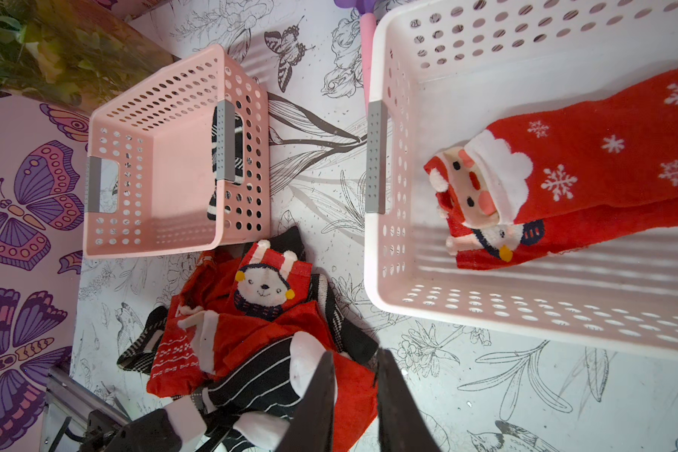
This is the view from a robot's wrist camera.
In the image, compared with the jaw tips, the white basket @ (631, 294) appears higher.
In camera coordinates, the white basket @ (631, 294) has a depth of 0.18 m.
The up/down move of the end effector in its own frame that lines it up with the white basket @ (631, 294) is 0.04 m down.
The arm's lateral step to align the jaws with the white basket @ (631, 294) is 0.20 m right.
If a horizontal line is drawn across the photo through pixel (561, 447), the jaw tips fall above it.
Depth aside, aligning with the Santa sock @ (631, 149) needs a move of 0.18 m right and 0.05 m up.
